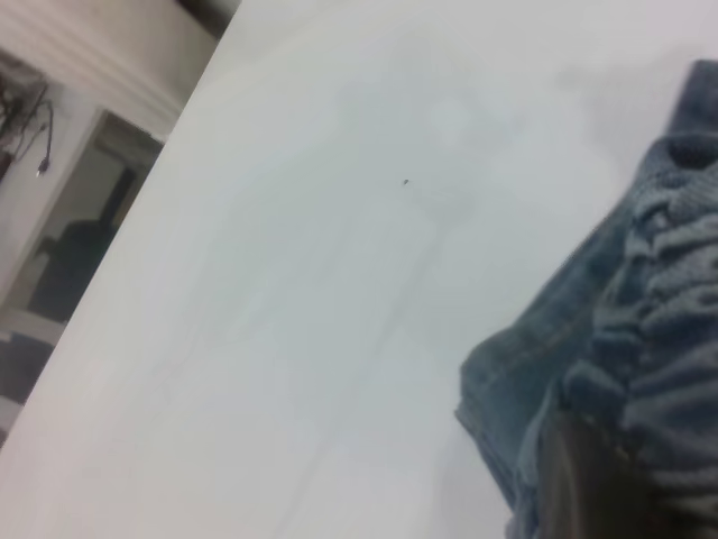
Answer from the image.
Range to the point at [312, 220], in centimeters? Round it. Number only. 44
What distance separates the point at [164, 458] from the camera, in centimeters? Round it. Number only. 45
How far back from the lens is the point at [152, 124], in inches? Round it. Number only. 36
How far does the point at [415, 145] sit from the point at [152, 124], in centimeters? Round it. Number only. 61
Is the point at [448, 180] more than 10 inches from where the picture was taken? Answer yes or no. yes
